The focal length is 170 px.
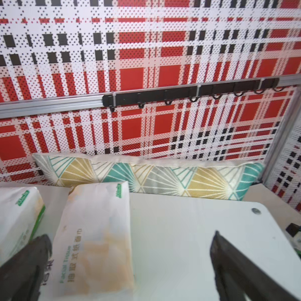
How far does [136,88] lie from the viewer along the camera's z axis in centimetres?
48.7

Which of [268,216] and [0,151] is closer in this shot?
[268,216]

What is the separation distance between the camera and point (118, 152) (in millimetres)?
584

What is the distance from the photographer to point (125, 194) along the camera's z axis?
0.23m

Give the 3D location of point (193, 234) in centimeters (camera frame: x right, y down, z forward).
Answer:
(5.9, 11.3, 25.4)

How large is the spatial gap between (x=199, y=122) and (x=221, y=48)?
0.22 meters

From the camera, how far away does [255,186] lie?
885mm

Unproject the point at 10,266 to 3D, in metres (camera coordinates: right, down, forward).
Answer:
(-0.060, 0.046, 0.065)

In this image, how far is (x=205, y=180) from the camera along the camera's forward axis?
32.5 centimetres

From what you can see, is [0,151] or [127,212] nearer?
[127,212]

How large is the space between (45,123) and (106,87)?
0.20 metres

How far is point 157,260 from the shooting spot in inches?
8.70

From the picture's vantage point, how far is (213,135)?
719mm

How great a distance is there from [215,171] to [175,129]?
1.040ft

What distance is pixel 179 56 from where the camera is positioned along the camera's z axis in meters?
0.49

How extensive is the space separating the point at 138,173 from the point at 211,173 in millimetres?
134

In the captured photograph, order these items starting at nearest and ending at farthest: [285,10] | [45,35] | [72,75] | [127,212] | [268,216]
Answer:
[127,212], [268,216], [45,35], [72,75], [285,10]

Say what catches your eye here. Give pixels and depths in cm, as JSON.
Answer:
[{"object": "teal-and-gold pillow", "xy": [144, 177], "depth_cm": 32.7}]
